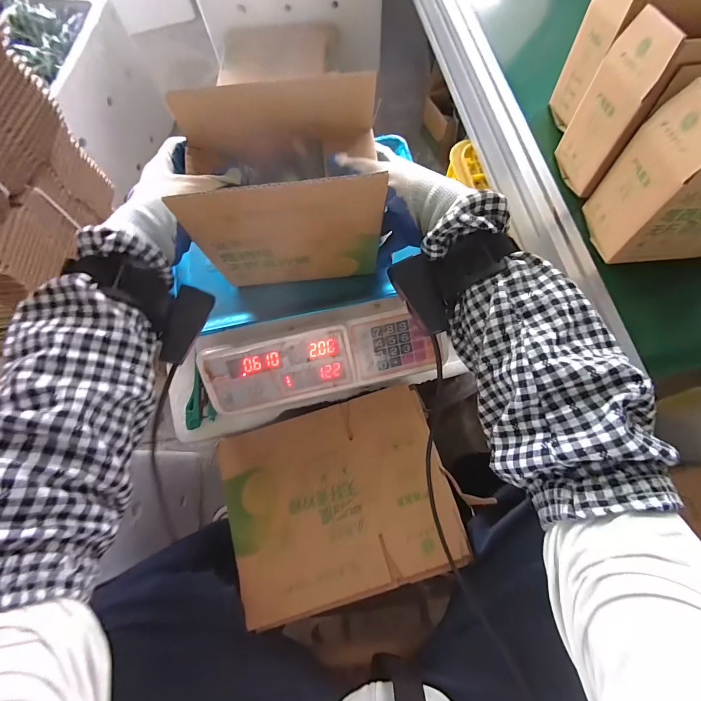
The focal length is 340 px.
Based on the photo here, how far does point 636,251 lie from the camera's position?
42.9 centimetres

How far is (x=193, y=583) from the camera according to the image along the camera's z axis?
360 mm

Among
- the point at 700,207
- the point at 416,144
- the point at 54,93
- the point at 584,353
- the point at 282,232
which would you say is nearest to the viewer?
the point at 584,353

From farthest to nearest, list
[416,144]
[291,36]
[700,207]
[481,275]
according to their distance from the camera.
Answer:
[416,144], [291,36], [700,207], [481,275]

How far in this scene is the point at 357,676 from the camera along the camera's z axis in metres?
0.501

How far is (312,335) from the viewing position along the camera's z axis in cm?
43.5

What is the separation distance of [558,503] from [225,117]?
15.77 inches

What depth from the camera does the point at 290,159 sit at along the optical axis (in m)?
0.343

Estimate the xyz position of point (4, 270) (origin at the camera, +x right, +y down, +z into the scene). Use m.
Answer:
(-0.422, -0.097, 0.417)

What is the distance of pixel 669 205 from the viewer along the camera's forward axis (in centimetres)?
36.2

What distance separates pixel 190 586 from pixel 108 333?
0.940ft

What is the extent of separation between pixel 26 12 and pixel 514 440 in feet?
4.093

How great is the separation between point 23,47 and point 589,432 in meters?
1.215

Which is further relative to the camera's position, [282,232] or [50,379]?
[282,232]

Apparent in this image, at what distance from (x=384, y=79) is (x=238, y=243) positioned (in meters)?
1.137

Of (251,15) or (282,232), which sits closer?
(282,232)

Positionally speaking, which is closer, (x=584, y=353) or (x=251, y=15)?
(x=584, y=353)

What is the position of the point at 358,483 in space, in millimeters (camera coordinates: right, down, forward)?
(10, 171, 438)

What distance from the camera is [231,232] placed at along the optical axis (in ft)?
1.038

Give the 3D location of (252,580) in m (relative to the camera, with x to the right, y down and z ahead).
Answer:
(-0.117, 0.275, 0.407)

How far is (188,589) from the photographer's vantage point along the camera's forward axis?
354 mm

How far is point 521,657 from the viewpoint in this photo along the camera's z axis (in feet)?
1.085

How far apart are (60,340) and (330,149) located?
10.98 inches
